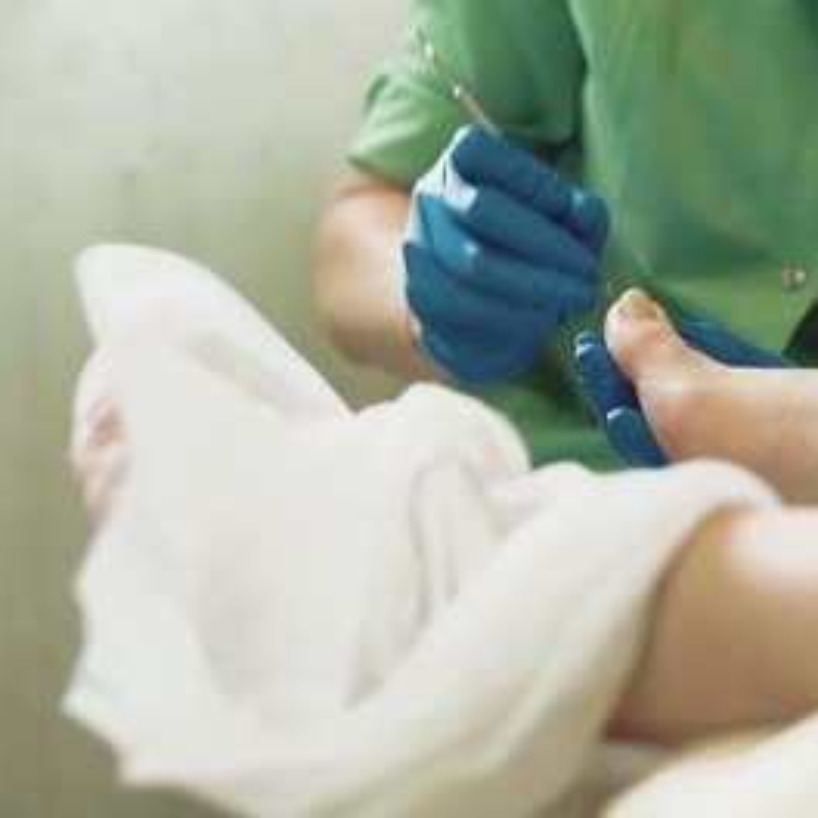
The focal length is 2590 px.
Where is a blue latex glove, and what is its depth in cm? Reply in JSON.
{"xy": [497, 255], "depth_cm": 117.9}
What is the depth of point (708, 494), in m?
0.89
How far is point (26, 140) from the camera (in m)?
1.40
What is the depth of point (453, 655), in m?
0.84
